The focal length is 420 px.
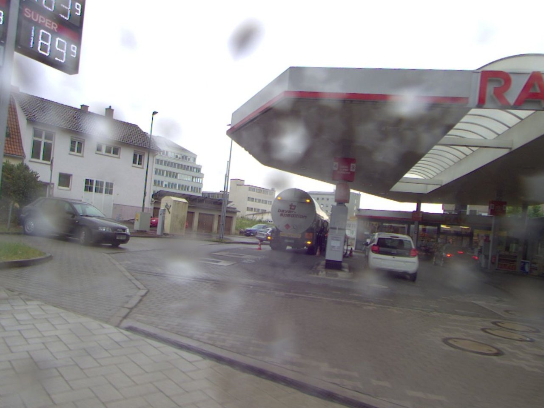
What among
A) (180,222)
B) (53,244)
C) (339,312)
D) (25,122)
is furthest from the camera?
(25,122)

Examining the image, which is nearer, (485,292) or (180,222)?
(485,292)

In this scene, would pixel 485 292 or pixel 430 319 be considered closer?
pixel 430 319

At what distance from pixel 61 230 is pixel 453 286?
13.3 meters

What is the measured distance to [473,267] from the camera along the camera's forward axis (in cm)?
2385

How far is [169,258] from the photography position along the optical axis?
13059 millimetres

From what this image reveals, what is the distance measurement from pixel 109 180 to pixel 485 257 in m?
29.7

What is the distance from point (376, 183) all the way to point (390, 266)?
13.7m

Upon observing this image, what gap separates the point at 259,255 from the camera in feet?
60.3

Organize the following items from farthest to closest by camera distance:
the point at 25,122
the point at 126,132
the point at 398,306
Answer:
the point at 126,132 → the point at 25,122 → the point at 398,306

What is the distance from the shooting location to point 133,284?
25.1 ft

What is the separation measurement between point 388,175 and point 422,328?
1689 centimetres

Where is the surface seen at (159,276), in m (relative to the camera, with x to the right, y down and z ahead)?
(-2.46, 1.54, 9.01)

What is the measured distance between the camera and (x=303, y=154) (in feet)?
63.7

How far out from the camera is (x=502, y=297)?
12.6m

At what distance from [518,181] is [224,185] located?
15.6 metres

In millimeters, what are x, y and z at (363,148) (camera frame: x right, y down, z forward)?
(3589, -2092, 16988)

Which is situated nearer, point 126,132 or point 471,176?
point 471,176

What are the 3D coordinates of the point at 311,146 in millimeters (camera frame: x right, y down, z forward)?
(1628, -2268, 17562)

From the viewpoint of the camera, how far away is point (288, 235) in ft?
73.1

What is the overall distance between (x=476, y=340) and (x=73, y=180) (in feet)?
112

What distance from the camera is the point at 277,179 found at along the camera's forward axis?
74.2 ft

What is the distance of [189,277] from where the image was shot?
9478 millimetres
